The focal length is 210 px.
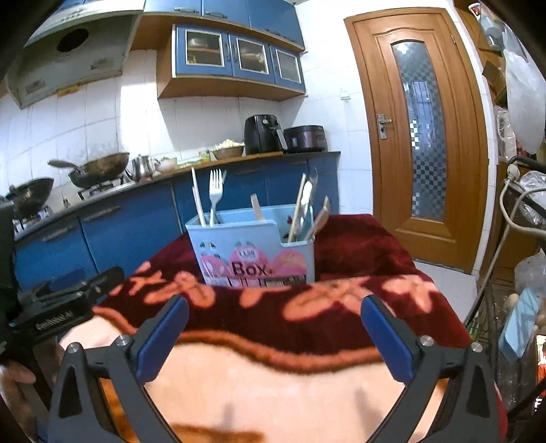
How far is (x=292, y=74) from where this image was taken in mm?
1262

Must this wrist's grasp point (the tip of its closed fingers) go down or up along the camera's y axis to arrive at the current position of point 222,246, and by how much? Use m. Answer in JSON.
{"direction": "up", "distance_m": 0.023}

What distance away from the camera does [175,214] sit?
2.429 ft

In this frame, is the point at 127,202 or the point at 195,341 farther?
the point at 127,202

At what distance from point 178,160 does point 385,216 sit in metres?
1.462

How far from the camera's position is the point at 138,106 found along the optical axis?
0.869 m

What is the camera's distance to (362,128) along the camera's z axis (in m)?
1.255

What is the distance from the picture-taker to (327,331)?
0.688 feet

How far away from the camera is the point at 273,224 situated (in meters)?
0.272

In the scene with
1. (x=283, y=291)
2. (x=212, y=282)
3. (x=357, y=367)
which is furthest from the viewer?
(x=212, y=282)

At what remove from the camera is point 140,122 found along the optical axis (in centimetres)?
91.1

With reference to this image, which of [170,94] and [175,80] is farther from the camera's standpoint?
[170,94]

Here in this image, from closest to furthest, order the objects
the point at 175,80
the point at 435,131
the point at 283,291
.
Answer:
the point at 283,291 < the point at 175,80 < the point at 435,131

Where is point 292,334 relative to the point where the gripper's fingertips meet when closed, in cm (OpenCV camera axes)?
(2.0, 7.2, 8.4)

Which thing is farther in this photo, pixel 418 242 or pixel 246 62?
pixel 418 242

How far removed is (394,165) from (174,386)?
153.4cm

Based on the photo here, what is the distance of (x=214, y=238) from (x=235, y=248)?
3.5cm

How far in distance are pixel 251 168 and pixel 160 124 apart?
2.254 ft

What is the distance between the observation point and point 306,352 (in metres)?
0.187

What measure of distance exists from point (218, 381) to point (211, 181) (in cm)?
30.8

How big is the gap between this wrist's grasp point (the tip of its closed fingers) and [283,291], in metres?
0.169

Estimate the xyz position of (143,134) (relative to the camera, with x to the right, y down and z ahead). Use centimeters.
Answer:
(-76.0, -60.2, 94.8)

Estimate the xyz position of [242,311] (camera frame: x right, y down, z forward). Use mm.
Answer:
(-41, 98, 259)

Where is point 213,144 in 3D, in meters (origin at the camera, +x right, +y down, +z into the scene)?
(-0.408, -0.631, 1.293)

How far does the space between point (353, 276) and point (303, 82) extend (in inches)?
66.21

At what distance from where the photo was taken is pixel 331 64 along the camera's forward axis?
45.54 inches

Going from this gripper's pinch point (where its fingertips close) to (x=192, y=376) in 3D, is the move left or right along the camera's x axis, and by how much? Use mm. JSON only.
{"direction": "left", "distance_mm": 83}
